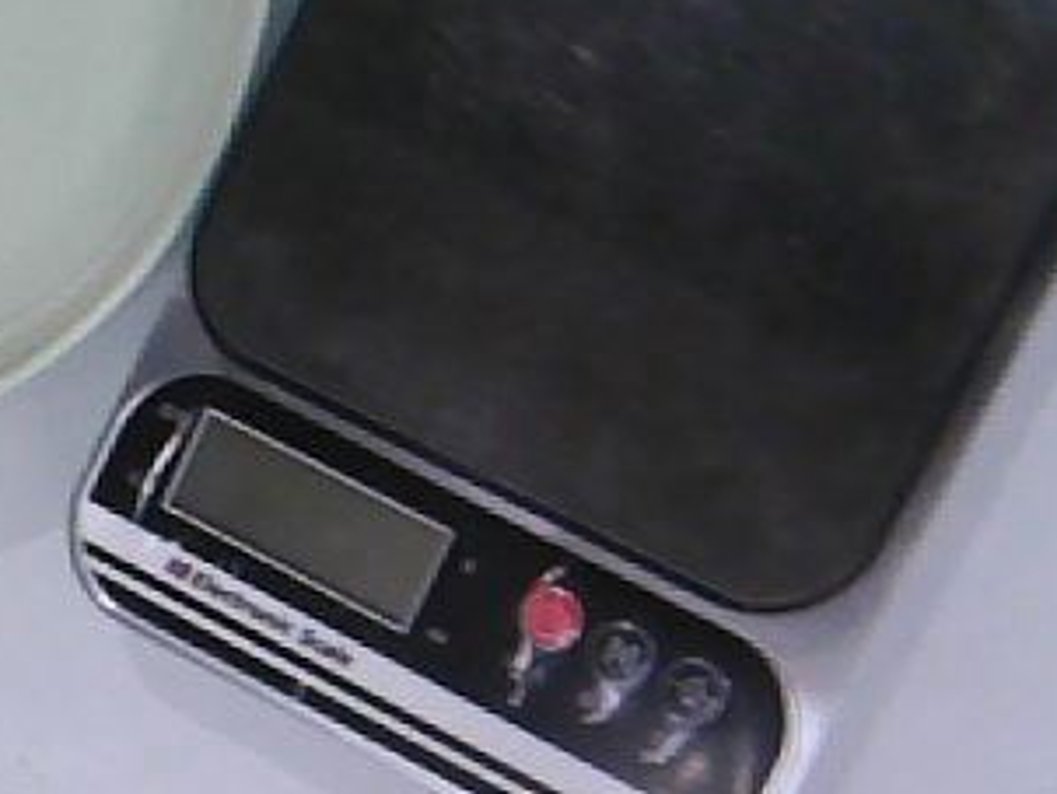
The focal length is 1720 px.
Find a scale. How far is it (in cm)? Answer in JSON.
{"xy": [687, 120], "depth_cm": 29.6}
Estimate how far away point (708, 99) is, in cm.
29.6
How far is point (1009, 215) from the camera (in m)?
0.286
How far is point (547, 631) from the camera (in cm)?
31.2
